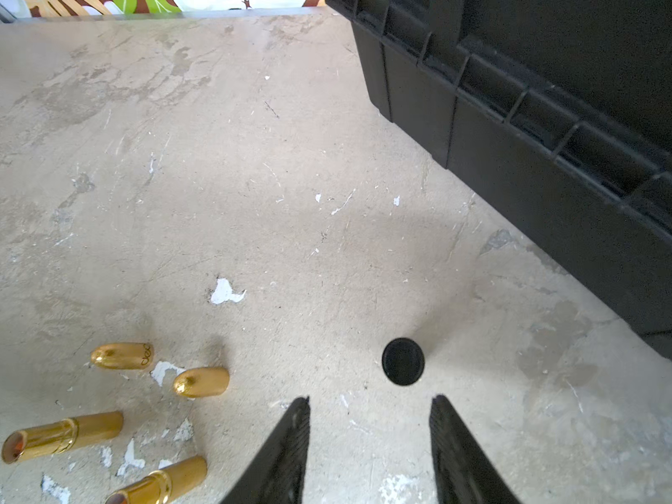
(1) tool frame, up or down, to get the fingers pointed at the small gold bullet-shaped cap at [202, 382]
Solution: Down.
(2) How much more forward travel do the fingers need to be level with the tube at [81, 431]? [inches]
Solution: Roughly 2.2 inches.
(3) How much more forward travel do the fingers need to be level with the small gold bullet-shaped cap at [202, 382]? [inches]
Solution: Roughly 2.8 inches.
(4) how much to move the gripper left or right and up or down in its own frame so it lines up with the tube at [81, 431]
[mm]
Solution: 196 millimetres left, 101 millimetres down.
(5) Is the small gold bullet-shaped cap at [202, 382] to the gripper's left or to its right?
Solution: Left.
